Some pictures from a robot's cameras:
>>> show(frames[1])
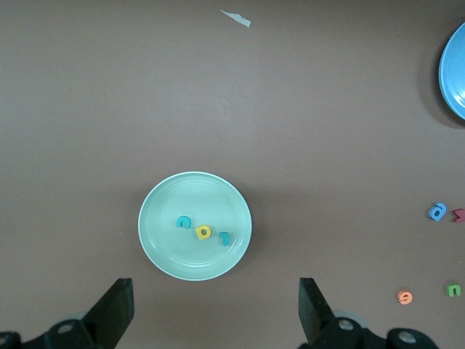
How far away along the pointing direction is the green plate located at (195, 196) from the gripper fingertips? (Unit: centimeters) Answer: 34.2 centimeters
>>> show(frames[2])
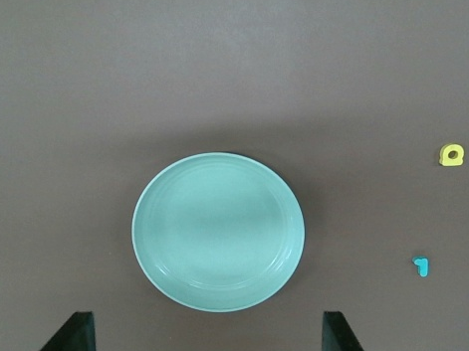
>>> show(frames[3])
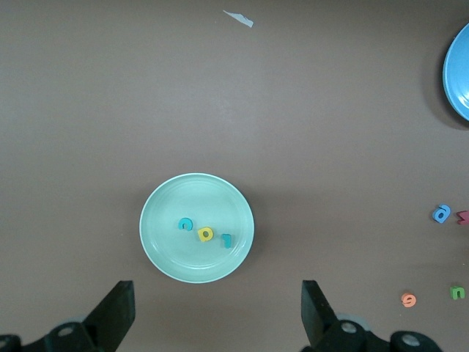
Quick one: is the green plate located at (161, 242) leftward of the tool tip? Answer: yes
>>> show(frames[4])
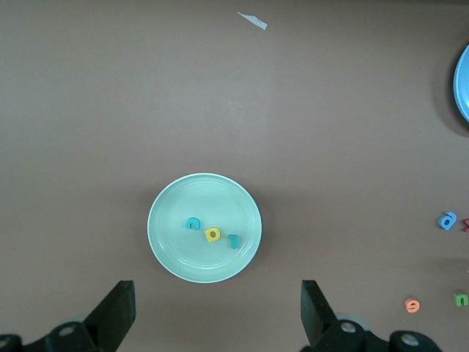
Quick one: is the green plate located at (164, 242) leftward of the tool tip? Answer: yes
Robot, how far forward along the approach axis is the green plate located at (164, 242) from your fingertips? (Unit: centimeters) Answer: 34.0 centimeters
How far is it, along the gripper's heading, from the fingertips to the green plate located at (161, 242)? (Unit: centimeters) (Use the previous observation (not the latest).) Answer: 34.0 centimeters
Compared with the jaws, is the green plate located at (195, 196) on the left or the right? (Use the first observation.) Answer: left
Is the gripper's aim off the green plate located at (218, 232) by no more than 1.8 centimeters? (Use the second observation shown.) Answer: no
